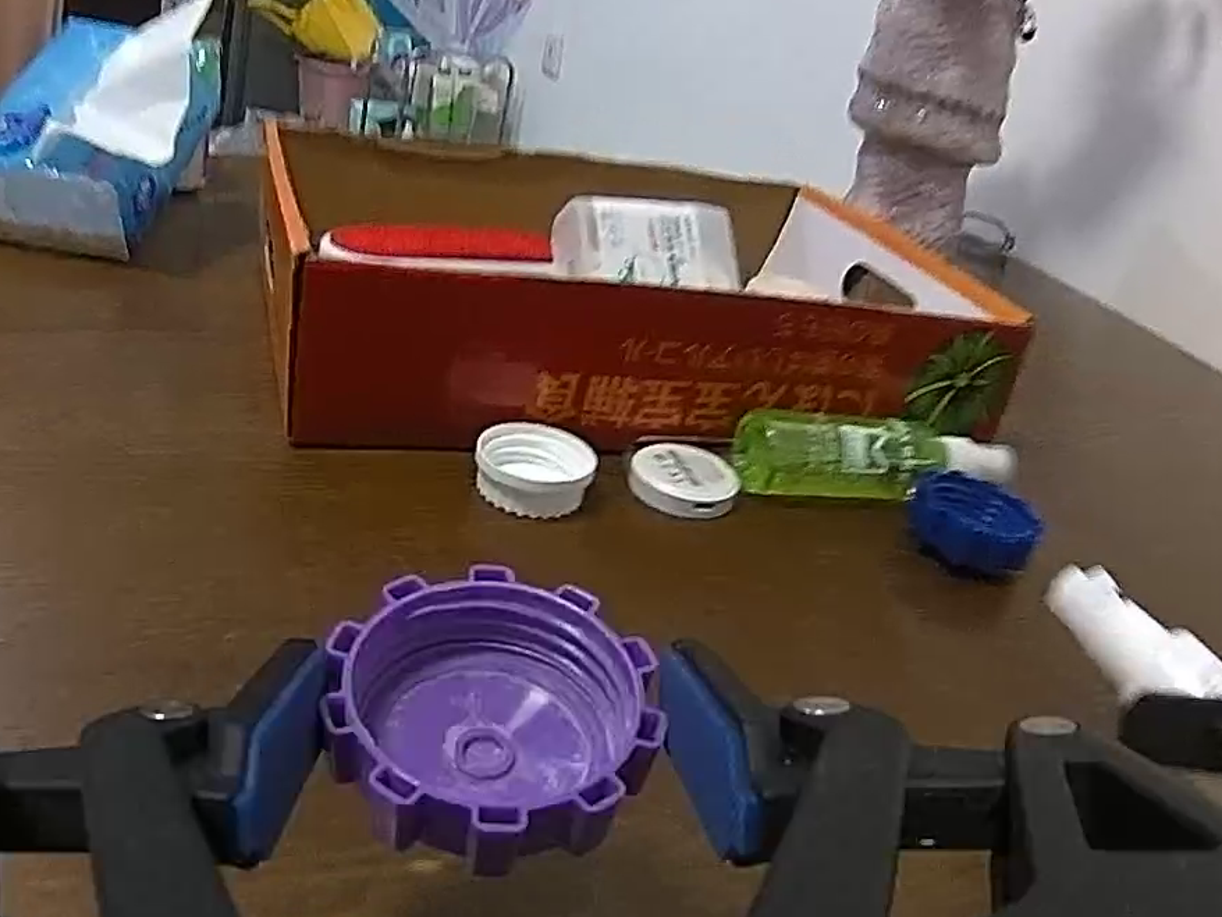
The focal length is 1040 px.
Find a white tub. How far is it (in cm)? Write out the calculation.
Location: (650, 238)
Edge pixels: (552, 237), (735, 248)
Apparent size = sqrt((735 - 552)^2 + (248 - 237)^2) = 183 px
Physical size: about 9.2 cm
Distance = focal length * physical size / apparent size = 1040 * 9.2 / 183 = 52.3 cm
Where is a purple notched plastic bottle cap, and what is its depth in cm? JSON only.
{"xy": [489, 721], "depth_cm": 14.9}
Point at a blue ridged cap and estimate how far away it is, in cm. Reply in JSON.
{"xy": [979, 525], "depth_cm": 35.8}
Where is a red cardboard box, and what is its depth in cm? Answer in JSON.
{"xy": [643, 370], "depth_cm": 38.2}
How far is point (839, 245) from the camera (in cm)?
57.3
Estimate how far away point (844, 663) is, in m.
0.298
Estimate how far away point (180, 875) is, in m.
0.071
